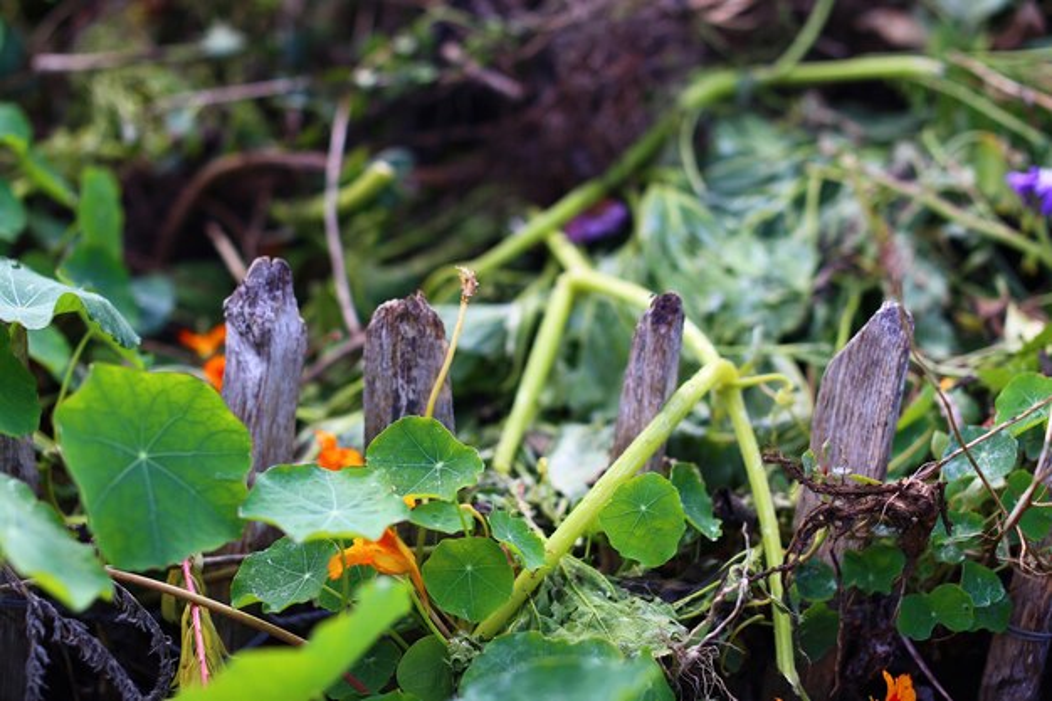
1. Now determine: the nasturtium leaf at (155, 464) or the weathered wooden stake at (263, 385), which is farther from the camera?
The farther one is the weathered wooden stake.
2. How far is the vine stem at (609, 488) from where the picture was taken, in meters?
It's roughly 0.810 m from the lens.
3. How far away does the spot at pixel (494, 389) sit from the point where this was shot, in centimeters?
The depth is 109.2 cm.
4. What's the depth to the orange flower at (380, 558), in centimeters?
It's 77.8 cm away.
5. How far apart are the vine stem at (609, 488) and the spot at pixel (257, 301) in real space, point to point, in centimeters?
Around 22.3 cm.
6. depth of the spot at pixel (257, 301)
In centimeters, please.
It's about 81.8 cm away.
